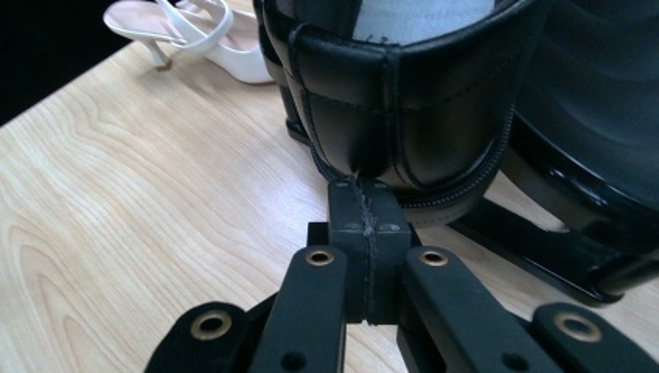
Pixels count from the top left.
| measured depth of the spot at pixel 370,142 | 9 centimeters |
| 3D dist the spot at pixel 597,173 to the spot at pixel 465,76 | 9 centimeters |
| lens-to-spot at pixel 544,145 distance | 14 centimeters |
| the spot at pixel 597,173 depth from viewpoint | 13 centimeters |
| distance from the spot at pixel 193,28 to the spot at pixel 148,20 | 6 centimeters |
